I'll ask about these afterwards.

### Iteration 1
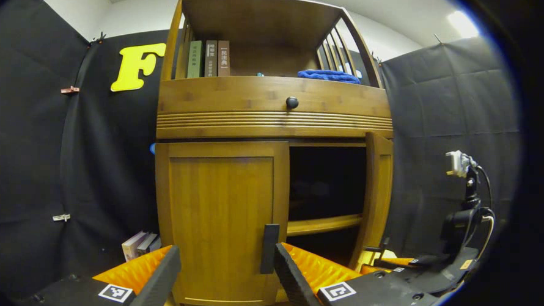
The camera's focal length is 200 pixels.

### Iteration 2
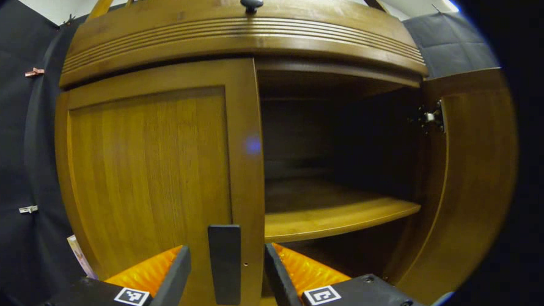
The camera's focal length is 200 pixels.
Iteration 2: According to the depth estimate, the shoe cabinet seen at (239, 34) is 178 mm from the camera.
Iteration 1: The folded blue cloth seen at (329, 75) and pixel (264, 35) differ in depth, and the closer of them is the folded blue cloth seen at (329, 75).
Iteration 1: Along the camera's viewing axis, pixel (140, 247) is 456 mm out.
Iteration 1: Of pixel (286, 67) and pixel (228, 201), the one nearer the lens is pixel (228, 201).
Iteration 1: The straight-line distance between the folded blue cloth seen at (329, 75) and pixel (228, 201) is 472 mm.
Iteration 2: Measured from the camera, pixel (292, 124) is 549 mm away.
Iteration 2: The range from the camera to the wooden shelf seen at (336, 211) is 290 mm.
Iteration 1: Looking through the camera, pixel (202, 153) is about 373 mm away.
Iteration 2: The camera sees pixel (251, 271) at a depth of 210 mm.
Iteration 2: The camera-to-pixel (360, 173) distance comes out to 449 mm.
